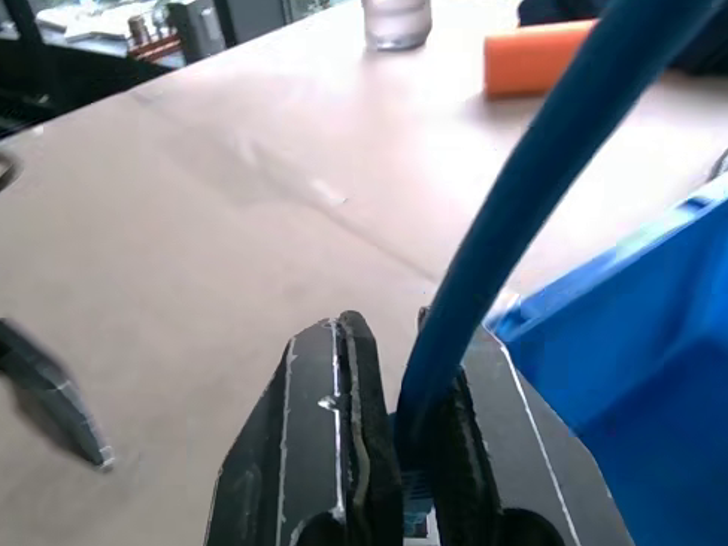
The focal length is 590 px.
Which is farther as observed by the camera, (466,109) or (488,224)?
(466,109)

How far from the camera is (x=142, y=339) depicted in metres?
0.323

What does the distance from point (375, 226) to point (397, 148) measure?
0.108m

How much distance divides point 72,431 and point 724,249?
26.5cm

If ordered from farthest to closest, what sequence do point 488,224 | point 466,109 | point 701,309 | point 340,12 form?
1. point 340,12
2. point 466,109
3. point 701,309
4. point 488,224

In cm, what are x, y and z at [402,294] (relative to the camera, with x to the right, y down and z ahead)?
(2.0, 1.2, 32.6)

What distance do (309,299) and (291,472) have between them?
274 mm

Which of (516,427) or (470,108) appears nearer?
(516,427)

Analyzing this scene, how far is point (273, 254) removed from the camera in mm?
371

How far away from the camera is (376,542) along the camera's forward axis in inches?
2.44

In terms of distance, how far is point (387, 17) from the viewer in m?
0.584

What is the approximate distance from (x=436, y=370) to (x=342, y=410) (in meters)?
0.012

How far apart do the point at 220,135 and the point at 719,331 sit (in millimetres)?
415

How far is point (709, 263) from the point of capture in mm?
245

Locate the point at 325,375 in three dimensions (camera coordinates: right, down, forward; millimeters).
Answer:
(-5, 13, 73)

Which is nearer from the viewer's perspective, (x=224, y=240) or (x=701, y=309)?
(x=701, y=309)

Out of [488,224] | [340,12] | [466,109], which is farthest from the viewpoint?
[340,12]

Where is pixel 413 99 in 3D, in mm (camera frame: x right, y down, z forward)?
(44, -157, 533)

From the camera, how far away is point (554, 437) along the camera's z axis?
0.067 metres

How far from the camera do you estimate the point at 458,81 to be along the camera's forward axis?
0.548 metres

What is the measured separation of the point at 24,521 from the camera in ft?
0.807

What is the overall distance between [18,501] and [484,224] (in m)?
0.276

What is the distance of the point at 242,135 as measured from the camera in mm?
518
